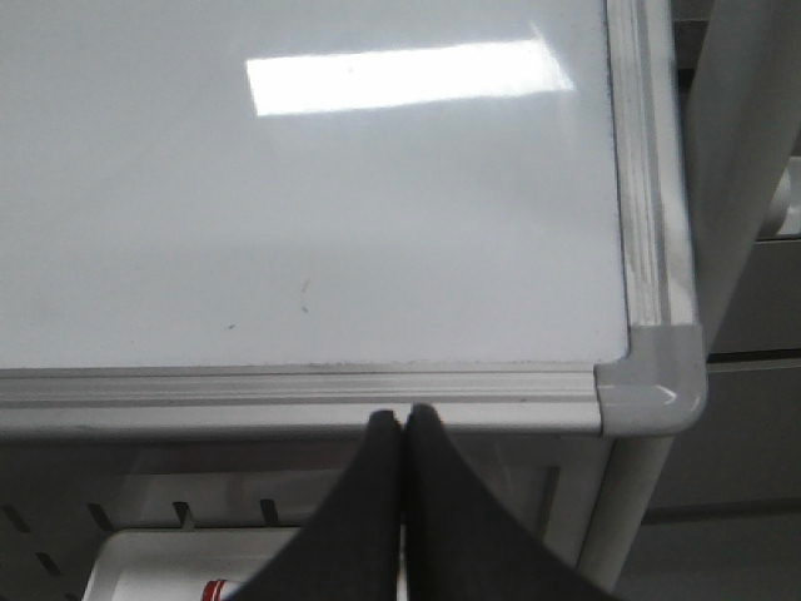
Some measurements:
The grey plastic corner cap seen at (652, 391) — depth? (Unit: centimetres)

About 17.8 centimetres

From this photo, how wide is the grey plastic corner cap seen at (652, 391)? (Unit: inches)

About 1.2 inches

